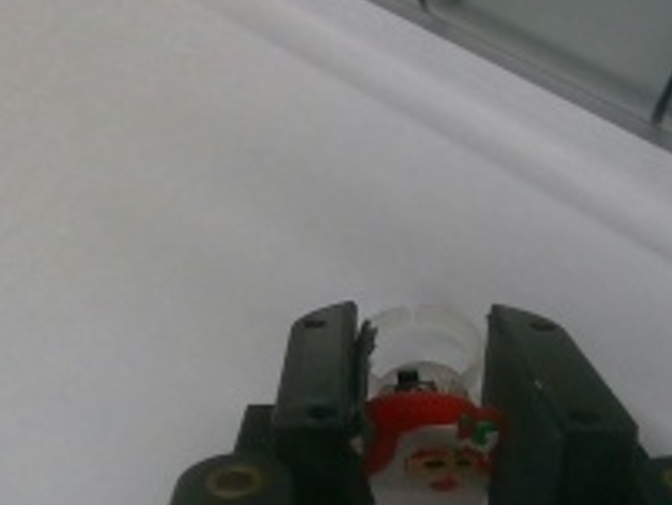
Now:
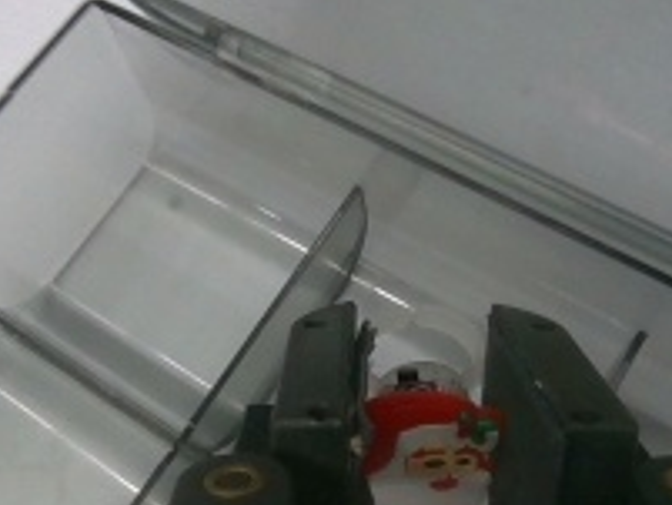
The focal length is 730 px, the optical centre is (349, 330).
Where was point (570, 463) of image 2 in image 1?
on the gripper
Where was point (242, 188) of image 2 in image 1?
out of view
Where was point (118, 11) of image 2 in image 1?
out of view
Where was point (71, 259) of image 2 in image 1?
out of view
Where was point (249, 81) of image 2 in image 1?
out of view
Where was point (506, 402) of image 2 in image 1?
on the gripper
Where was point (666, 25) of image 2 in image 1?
out of view
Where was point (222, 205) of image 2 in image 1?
out of view
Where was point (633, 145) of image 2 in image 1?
out of view
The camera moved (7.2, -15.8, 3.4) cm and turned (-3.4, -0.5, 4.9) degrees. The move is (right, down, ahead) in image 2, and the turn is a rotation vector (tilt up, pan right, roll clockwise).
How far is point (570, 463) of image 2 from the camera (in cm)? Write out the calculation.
In image 1: it moves with the camera, so can't triangulate
Depth ≈ 7.1 cm
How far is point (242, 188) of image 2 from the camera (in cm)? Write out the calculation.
In image 1: out of view, so can't triangulate
Depth ≈ 17.0 cm
